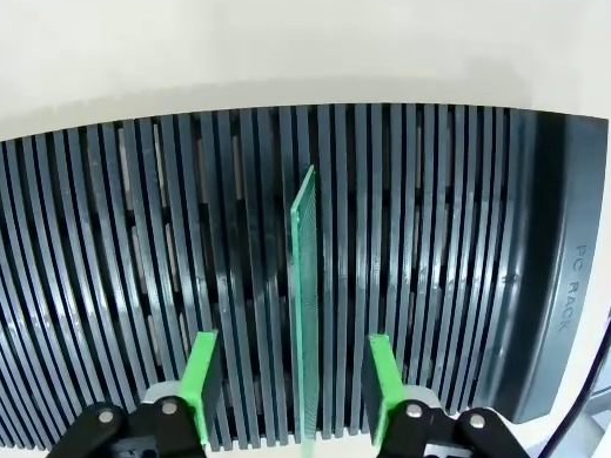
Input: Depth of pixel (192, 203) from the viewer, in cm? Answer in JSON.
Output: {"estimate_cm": 16.9}
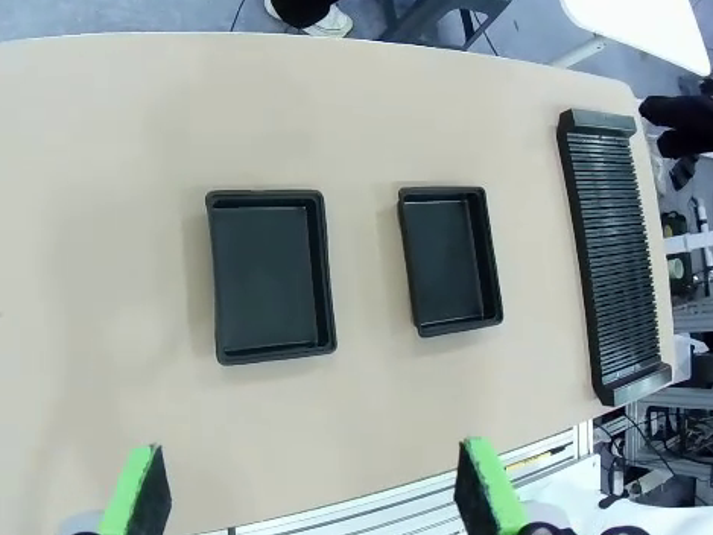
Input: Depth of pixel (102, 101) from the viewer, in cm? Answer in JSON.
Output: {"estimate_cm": 56.2}
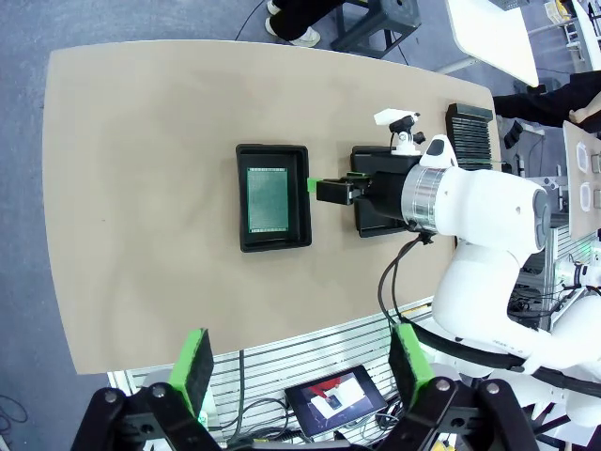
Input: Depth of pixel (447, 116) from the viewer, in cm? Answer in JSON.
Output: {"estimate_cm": 81.7}
